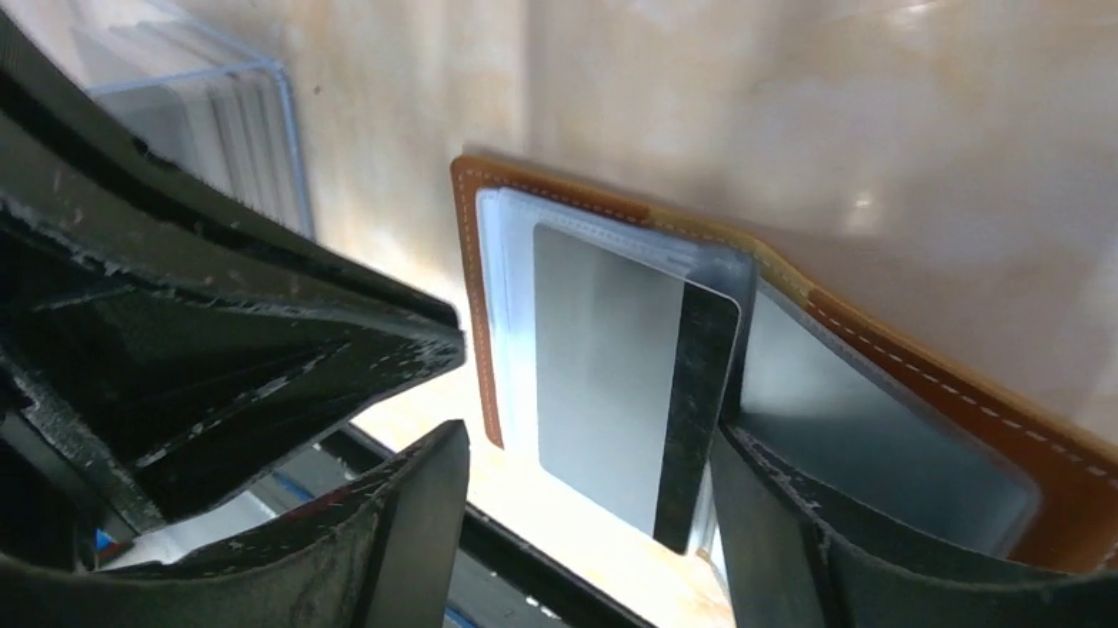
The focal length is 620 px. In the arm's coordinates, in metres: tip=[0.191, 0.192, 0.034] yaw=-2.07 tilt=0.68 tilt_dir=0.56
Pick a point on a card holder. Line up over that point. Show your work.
Card holder: at (1091, 513)
Spot straight below the gripper: (630, 395)
Gap right in the picture ≈ 0.098 m
Gap up in the picture ≈ 0.010 m, after correcting for the viewing angle (in raw pixels, the point is below the landing spot)
Picture right, in the arm's axes = (cos(yaw), sin(yaw)) = (cos(-2.07), sin(-2.07)) = (-0.479, -0.878)
Picture up, in the arm's axes = (-sin(yaw), cos(yaw)) = (0.878, -0.479)
Move = gap right · picture right + gap up · picture up = 0.098 · (-0.479, -0.878) + 0.010 · (0.878, -0.479) = (-0.038, -0.091) m
New position = tip + move = (0.191, 0.192) + (-0.038, -0.091) = (0.153, 0.101) m
Length of the move = √((-0.038)² + (-0.091)²) = 0.099 m
Lined up to begin with (within 0.02 m)? 0.099 ≥ 0.02, so no
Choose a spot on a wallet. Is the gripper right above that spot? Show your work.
Wallet: at (657, 328)
Spot straight below the gripper: (630, 395)
Gap right in the picture ≈ 0.008 m
Gap up in the picture ≈ 0.023 m
Picture right, in the arm's axes = (cos(yaw), sin(yaw)) = (cos(-2.07), sin(-2.07)) = (-0.479, -0.878)
Picture up, in the arm's axes = (-sin(yaw), cos(yaw)) = (0.878, -0.479)
Move = gap right · picture right + gap up · picture up = 0.008 · (-0.479, -0.878) + 0.023 · (0.878, -0.479) = (0.016, -0.018) m
New position = tip + move = (0.191, 0.192) + (0.016, -0.018) = (0.207, 0.174) m
Length of the move = √(0.016² + (-0.018)²) = 0.024 m
Lined up (within 0.02 m)? 0.024 ≥ 0.02, so no
